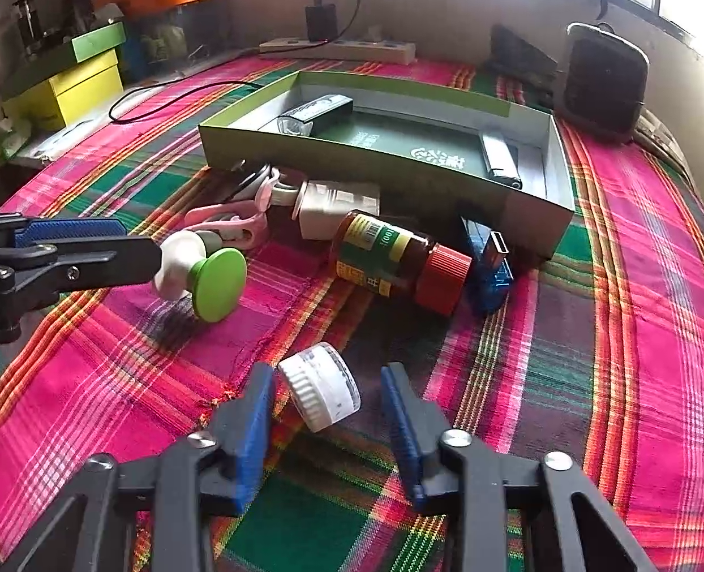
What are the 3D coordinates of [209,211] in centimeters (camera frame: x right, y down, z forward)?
(-7.6, -4.0, 17.3)

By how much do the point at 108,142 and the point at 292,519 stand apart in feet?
1.319

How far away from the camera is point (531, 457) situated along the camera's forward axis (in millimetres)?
107

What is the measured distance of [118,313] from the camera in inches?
5.80

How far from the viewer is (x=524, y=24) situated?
0.387m

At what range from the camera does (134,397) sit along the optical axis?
120 mm

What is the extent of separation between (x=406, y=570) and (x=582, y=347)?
0.122m

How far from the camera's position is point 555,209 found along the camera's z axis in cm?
15.2

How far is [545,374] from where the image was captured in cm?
13.0

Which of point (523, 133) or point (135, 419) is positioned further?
point (523, 133)

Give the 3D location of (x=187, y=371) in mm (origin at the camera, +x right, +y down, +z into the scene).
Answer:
(-67, 36, 129)

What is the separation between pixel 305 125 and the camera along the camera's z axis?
0.232m

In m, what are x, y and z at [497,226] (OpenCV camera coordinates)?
(0.079, -0.032, 0.175)

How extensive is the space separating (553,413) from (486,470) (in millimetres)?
74

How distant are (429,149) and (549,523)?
24.6cm

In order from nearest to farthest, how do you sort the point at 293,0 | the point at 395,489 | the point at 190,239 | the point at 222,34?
the point at 395,489
the point at 190,239
the point at 293,0
the point at 222,34

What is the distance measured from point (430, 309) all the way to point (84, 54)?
0.591m

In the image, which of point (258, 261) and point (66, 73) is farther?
point (66, 73)

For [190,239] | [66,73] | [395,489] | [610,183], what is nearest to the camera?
[395,489]

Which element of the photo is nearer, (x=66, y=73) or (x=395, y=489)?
(x=395, y=489)

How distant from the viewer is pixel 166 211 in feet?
0.663

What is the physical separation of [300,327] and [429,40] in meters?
0.572

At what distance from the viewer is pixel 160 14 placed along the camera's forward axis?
0.415 m
